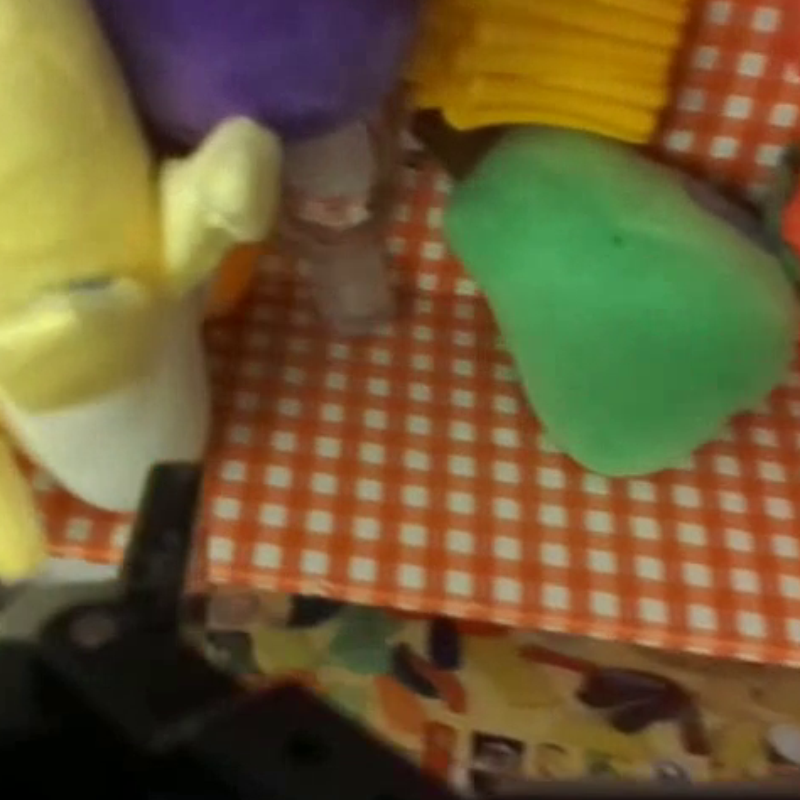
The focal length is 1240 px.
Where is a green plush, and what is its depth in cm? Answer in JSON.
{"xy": [642, 296], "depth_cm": 26.2}
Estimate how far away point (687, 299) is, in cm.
26.0
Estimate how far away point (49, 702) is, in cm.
11.0
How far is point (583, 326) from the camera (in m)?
0.268
